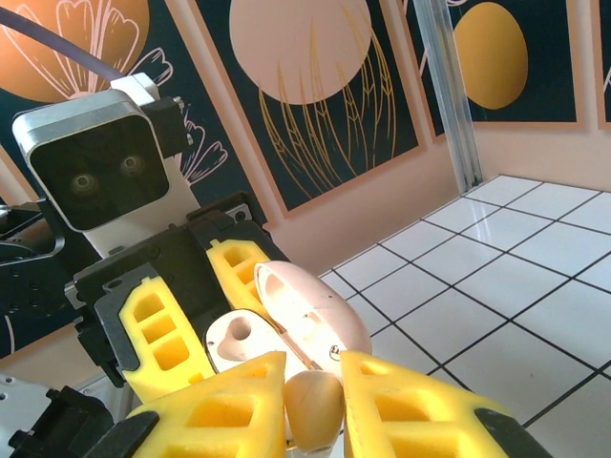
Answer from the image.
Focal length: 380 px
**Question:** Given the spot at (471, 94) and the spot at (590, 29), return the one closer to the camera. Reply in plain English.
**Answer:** Of the spot at (471, 94) and the spot at (590, 29), the lower depth value goes to the spot at (590, 29).

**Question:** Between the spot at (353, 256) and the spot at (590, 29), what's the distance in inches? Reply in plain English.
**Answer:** In the real scene, the spot at (353, 256) and the spot at (590, 29) are separated by 18.7 in, point to point.

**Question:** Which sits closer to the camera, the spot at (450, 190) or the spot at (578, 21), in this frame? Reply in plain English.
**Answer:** When the spot at (450, 190) and the spot at (578, 21) are compared by distance to the camera, the closer is the spot at (578, 21).

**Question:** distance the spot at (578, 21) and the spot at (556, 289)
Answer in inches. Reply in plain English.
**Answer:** The actual distance between the spot at (578, 21) and the spot at (556, 289) is close to 14.3 in.

